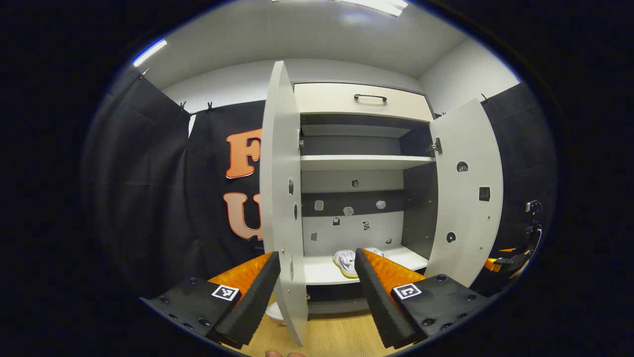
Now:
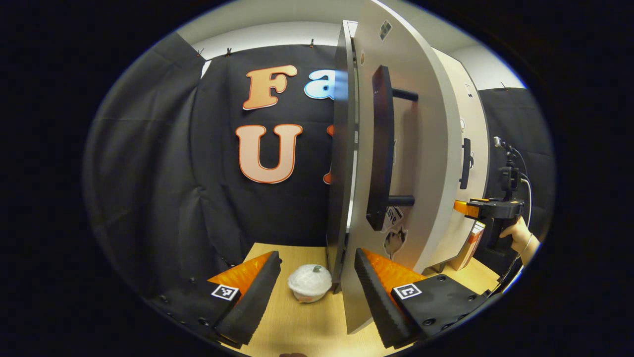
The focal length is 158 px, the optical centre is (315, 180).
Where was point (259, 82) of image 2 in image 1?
[237, 149]
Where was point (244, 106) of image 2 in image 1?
[227, 174]
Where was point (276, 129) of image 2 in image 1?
[255, 197]
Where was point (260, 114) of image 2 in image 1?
[241, 182]
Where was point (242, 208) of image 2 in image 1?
[235, 257]
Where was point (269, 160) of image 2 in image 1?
[252, 223]
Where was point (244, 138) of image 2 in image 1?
[230, 204]
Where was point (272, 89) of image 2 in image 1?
[249, 157]
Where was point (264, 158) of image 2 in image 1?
[248, 221]
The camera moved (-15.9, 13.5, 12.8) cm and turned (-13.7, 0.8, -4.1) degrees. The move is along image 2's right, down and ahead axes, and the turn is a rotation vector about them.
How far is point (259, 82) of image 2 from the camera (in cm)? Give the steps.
Same point in image 1: (237, 149)
Lens distortion: too large to triangulate
Estimated depth: about 63.6 cm
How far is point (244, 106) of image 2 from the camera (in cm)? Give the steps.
Same point in image 1: (227, 174)
Lens distortion: too large to triangulate
Estimated depth: about 64.7 cm
